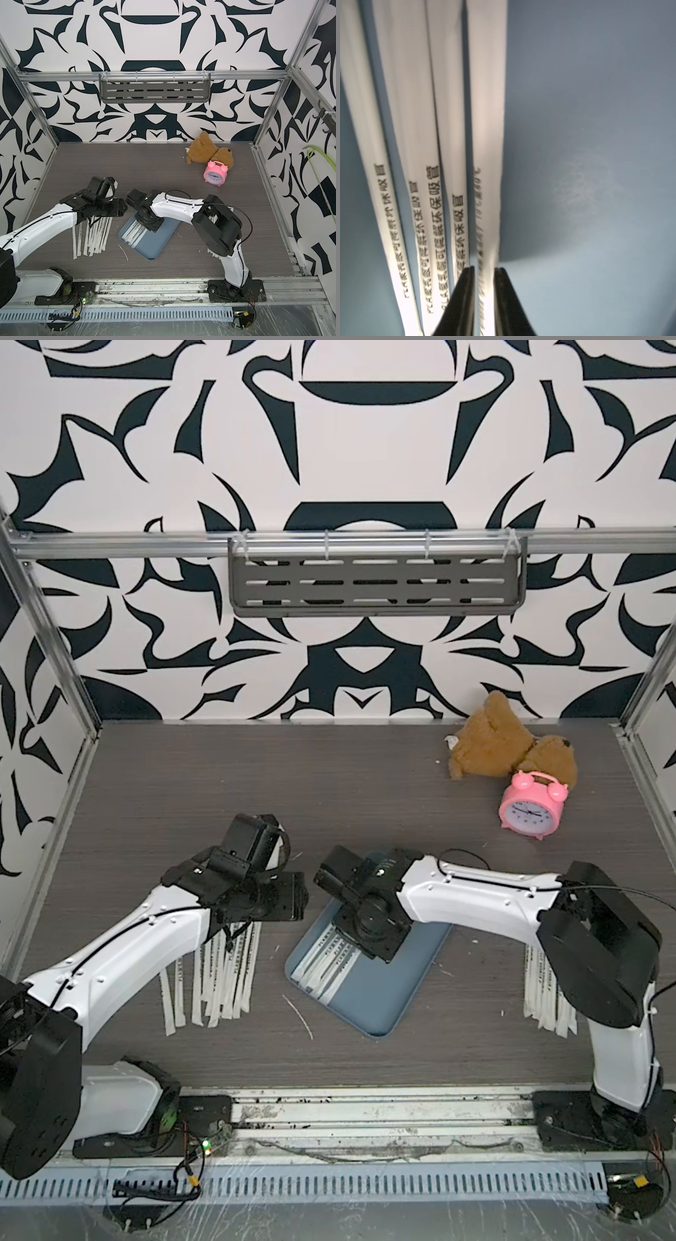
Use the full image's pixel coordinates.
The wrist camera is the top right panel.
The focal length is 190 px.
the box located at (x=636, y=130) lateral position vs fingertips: 5 centimetres to the right
